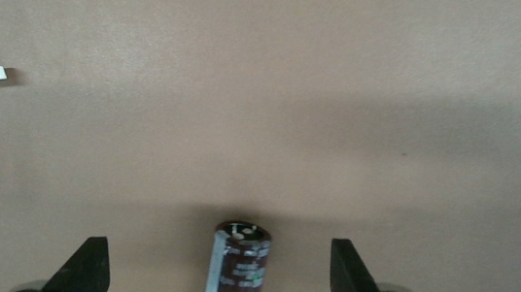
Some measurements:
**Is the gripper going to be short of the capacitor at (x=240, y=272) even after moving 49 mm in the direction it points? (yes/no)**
No

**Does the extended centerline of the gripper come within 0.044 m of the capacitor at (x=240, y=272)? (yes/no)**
Yes

